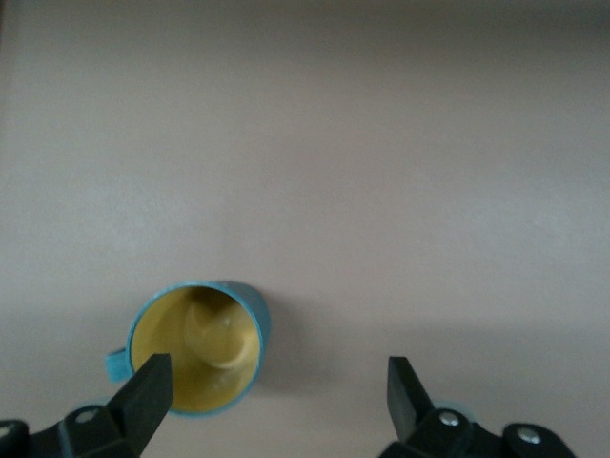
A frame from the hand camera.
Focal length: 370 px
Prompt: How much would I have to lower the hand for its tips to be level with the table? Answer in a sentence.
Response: The tool tip's height over the table is 0.154 metres.

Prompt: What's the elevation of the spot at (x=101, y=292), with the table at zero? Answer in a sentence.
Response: Measured up from the table, the spot at (x=101, y=292) is at 0.000 metres.

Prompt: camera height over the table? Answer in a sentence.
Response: The camera is 0.323 metres above the table.

